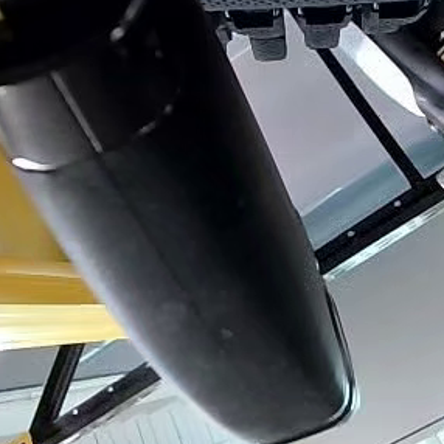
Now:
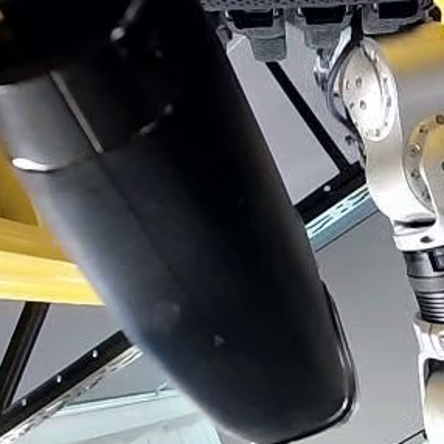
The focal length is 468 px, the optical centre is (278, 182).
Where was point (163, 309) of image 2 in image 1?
on the gripper
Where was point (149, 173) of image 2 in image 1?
on the gripper
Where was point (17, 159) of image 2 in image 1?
on the gripper
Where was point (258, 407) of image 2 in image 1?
on the gripper
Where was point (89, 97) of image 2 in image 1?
on the gripper
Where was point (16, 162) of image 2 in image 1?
on the gripper
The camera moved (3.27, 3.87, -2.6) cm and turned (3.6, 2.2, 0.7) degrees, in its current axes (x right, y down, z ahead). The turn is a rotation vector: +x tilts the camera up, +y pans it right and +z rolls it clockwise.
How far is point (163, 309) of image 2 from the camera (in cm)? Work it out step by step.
Same point in image 1: it moves with the camera, so can't triangulate
Depth: about 6.5 cm
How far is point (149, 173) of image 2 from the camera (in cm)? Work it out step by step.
Same point in image 1: it moves with the camera, so can't triangulate
Depth: about 5.6 cm
